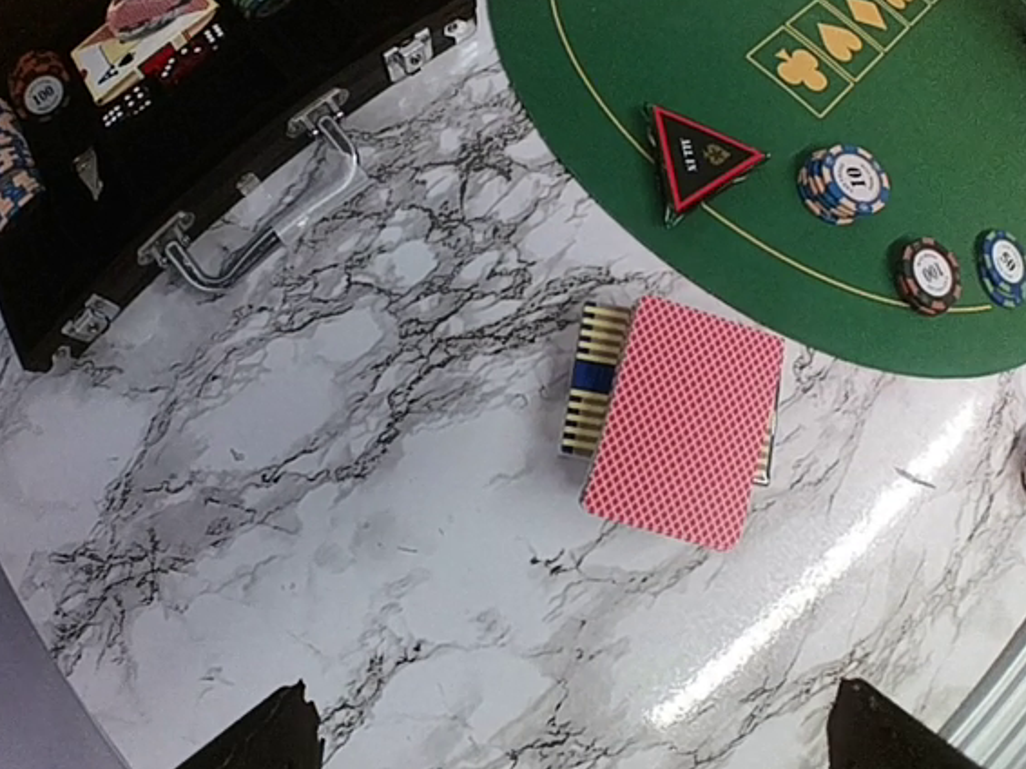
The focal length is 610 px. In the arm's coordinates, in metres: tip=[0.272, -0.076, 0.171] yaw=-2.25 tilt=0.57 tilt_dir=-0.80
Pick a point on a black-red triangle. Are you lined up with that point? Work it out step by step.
Black-red triangle: at (702, 160)
Where the gripper would land: (543, 583)
Offset right in the image ≈ 0.078 m
Offset up in the image ≈ 0.196 m
Image right, in the arm's axes = (cos(yaw), sin(yaw)) = (cos(-2.25), sin(-2.25)) = (-0.628, -0.778)
Image up, in the arm's axes = (-sin(yaw), cos(yaw)) = (0.778, -0.628)
Move = offset right · image right + offset up · image up = 0.078 · (-0.628, -0.778) + 0.196 · (0.778, -0.628) = (0.104, -0.184) m
New position = tip + move = (0.272, -0.076) + (0.104, -0.184) = (0.376, -0.260) m
Distance to move = √(0.104² + (-0.184)²) = 0.211 m
Lined up (within 0.02 m)? 0.211 ≥ 0.02, so no
